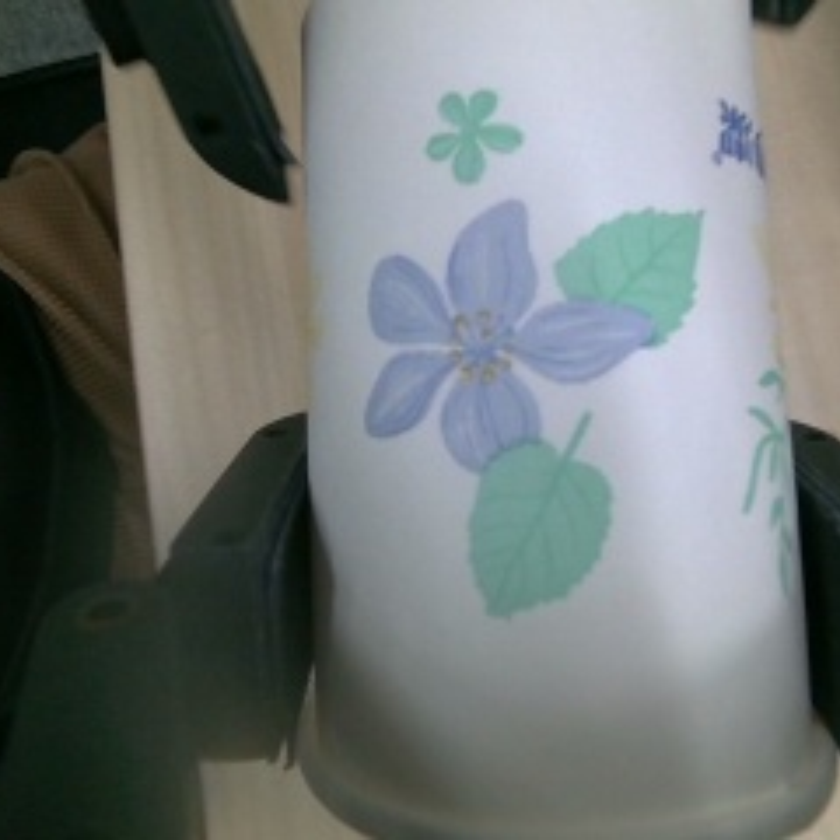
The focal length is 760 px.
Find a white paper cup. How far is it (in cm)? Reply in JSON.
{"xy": [565, 670], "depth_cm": 5.7}
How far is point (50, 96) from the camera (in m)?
0.36
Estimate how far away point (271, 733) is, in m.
0.06
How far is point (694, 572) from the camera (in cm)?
5.8
